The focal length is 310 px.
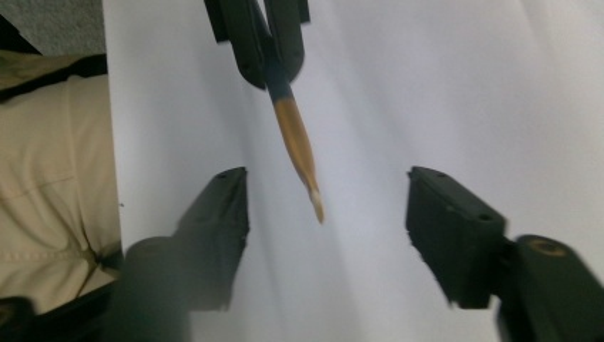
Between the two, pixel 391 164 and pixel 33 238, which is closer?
pixel 391 164

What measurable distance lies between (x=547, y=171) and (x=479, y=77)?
0.247 ft

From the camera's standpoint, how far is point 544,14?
0.215 meters

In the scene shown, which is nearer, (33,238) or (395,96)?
(395,96)

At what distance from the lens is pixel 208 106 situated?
0.209 metres

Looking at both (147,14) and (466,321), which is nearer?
(466,321)

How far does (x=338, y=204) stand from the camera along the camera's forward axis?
0.649 ft

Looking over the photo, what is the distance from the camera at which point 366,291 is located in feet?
0.622

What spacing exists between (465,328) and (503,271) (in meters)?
0.149

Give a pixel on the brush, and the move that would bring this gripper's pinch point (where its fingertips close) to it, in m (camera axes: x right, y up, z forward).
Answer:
[297,143], offset (-0.010, 0.016, -0.009)

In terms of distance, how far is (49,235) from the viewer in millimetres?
297

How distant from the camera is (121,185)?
0.204m

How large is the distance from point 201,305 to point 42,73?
410mm

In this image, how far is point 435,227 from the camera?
0.273ft

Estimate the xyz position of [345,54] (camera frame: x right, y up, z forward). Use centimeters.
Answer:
(3.0, 7.9, 21.2)

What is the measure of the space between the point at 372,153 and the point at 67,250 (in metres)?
0.317

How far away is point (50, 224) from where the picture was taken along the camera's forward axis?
0.980 ft

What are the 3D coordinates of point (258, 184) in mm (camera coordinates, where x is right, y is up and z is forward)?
(-28, -9, 201)
